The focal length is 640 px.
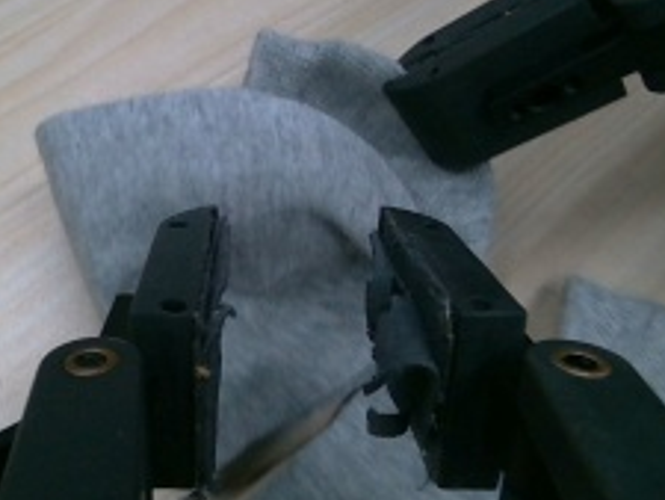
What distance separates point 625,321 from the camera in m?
0.156

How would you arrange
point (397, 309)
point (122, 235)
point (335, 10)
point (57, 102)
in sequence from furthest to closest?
point (335, 10), point (57, 102), point (122, 235), point (397, 309)

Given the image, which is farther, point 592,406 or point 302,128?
point 302,128

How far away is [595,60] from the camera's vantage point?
4.74 inches

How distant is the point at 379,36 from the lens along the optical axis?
0.635 feet

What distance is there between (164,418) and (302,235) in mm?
62

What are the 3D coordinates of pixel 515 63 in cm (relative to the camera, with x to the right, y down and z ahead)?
(3.4, -3.5, 12.4)

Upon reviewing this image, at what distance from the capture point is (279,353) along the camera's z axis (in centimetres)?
12.7

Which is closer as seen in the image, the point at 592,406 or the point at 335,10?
the point at 592,406

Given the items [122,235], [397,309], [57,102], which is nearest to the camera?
[397,309]

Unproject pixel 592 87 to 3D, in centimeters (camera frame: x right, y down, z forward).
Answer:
(4.7, -3.0, 12.4)

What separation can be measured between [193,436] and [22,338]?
81 mm

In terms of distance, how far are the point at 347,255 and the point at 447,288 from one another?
57 mm

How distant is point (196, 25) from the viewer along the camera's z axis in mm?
186

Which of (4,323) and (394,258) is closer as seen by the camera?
(394,258)

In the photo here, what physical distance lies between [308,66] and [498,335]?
3.26 inches

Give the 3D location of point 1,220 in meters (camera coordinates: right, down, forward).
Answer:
(-0.079, -0.007, 0.145)

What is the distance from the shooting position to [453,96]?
5.11 inches

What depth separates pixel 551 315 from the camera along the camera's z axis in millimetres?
156

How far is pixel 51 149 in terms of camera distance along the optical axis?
0.125 m

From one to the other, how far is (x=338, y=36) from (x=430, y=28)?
29 millimetres

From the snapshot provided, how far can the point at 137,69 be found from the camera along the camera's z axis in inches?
6.85
